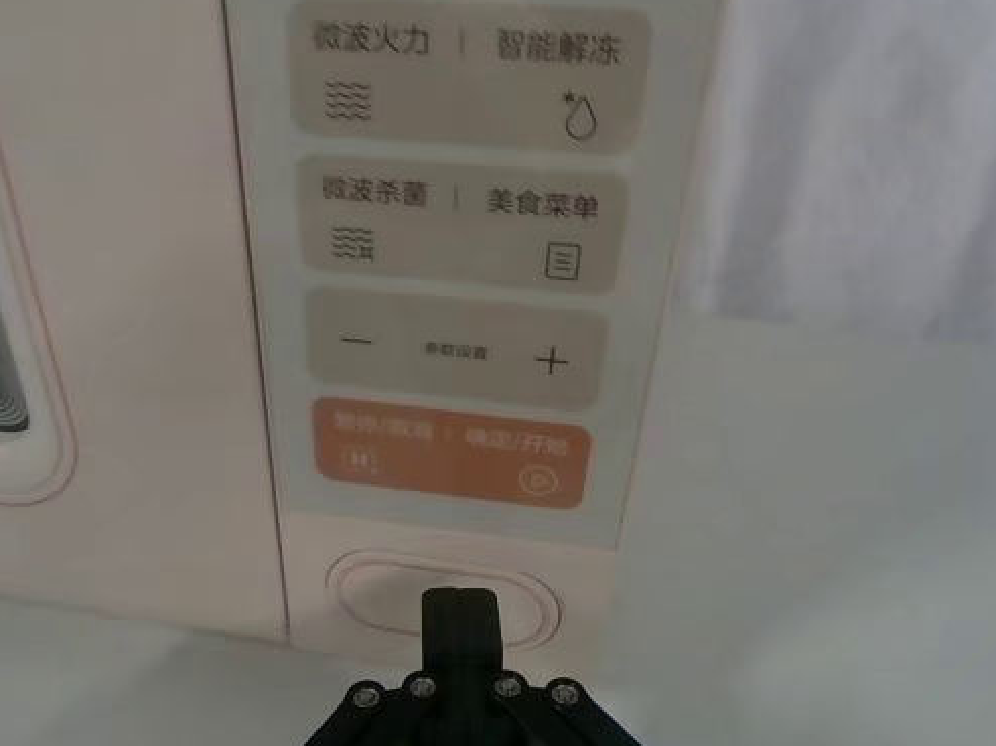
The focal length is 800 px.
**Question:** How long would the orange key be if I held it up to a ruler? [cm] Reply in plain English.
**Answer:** Estimated 5.8 centimeters.

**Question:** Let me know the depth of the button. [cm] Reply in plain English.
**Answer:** 19.6 centimeters, roughly.

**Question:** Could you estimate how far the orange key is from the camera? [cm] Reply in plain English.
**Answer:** I'd say 16.9 centimeters.

